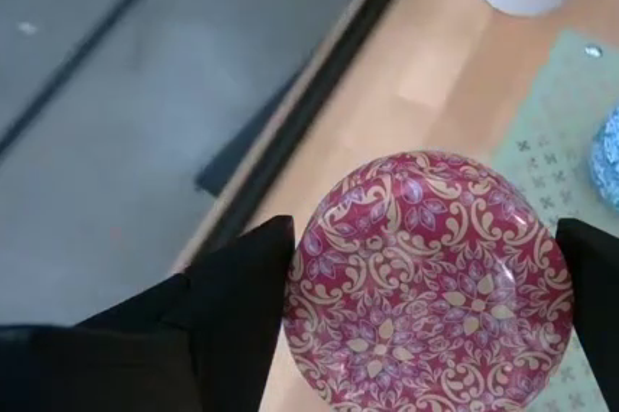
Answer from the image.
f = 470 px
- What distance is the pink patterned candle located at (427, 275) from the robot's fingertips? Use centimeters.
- 1.4 centimeters.
